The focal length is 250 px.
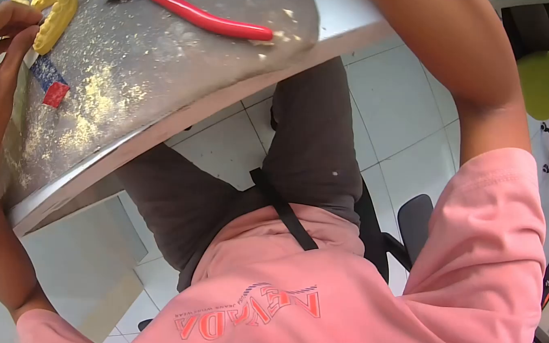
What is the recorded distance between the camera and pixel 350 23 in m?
0.133

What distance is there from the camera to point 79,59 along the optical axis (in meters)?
0.121

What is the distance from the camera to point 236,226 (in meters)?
0.409

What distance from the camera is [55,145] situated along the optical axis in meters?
0.129

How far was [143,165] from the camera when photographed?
42.8cm

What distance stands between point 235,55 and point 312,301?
24.4 cm

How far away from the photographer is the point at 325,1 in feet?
0.424

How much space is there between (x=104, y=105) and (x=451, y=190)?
0.256 metres

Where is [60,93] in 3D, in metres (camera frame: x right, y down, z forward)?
(-0.147, -0.056, 0.120)

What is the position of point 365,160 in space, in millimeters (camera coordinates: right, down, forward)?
(373, -45, 968)

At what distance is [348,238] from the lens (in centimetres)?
41.3

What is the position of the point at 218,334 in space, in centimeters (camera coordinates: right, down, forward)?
(-5.6, 18.2, 23.1)

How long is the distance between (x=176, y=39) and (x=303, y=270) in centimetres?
27.9

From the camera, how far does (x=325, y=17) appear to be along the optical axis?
0.132 m

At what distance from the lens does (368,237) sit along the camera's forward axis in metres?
0.567
